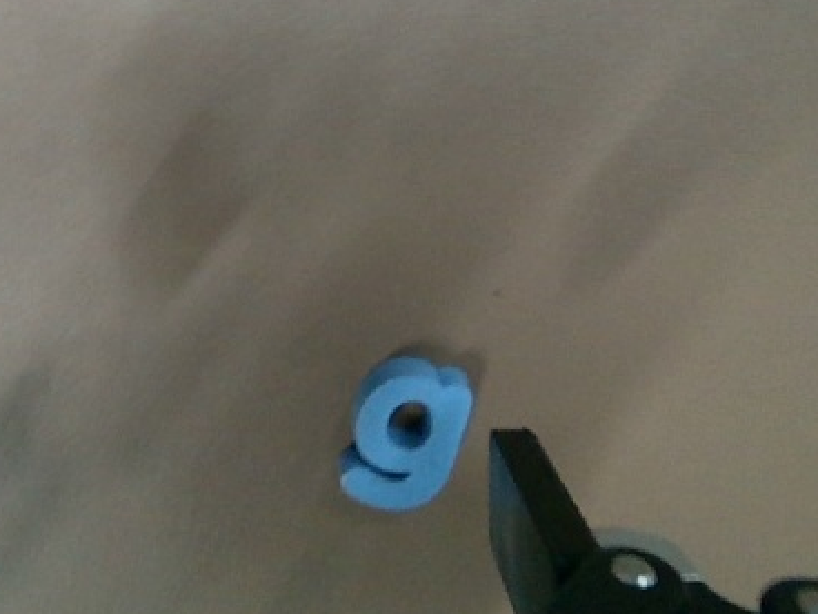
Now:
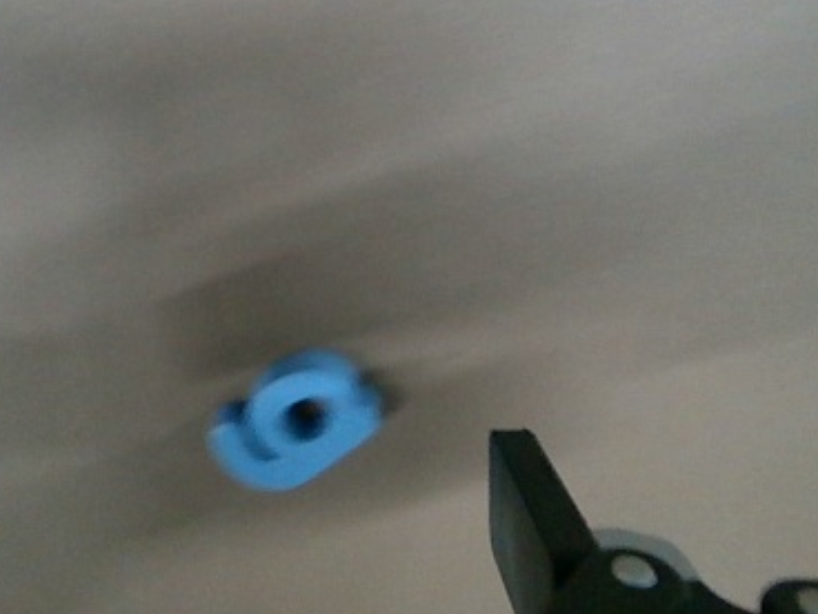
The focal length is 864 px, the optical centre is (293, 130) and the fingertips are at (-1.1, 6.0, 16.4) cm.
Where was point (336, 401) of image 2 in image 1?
[431, 400]
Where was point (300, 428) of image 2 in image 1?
[408, 435]
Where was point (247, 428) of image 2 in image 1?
[362, 442]
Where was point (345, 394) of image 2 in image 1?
[438, 392]
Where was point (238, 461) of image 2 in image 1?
[362, 480]
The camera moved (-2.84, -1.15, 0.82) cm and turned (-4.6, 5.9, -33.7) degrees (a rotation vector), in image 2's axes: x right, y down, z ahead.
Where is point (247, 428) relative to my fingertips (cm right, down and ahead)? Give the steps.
In image 1: (362, 442)
Lens distortion: small
Corrected for the turn = (362, 442) rotated by (4.6, -5.9, 33.7) degrees = (116, 332)
Parallax in x = 116 - 247 = -131 px
Pixels from centre = 116 - 293 = -177 px
Depth = (focal length * move right - pixels from centre * move ahead) / parallax = (864 * (-2.84) - (-177) * 0.82) / (-131) = (-2453.76 - (-145.14)) / (-131) = -2308.62 / (-131) = 17.6 cm
Right of the camera = (x - centre x) * depth / focal length = (247 - 293) * 17.6 / 864 = -0.9 cm
Down from the camera = (y - centre y) * depth / focal length = (428 - 130) * 17.6 / 864 = 6.1 cm
From the fingertips = (right, down, depth) - fingertips = (-0.9, 6.1, 17.6) - (-1.1, 6.0, 16.4) = (0.2, 0.1, 1.2) cm
Between the fingers? maybe
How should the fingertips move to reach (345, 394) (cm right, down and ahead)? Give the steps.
In image 1: (438, 392)
Lens distortion: small
Corrected for the turn = (438, 392) rotated by (4.6, -5.9, 33.7) degrees = (205, 331)
Parallax in x = 205 - 345 = -140 px
Pixels from centre = 205 - 293 = -88 px
Depth = (focal length * move right - pixels from centre * move ahead) / parallax = (864 * (-2.84) - (-88) * 0.82) / (-140) = (-2453.76 - (-72.16)) / (-140) = -2381.6 / (-140) = 17.0 cm
Right of the camera = (x - centre x) * depth / focal length = (345 - 293) * 17.0 / 864 = 1.0 cm
Down from the camera = (y - centre y) * depth / focal length = (394 - 130) * 17.0 / 864 = 5.2 cm
From the fingertips = (right, down, depth) - fingertips = (1.0, 5.2, 17.0) - (-1.1, 6.0, 16.4) = (2.1, -0.8, 0.6) cm
Between the fingers? maybe
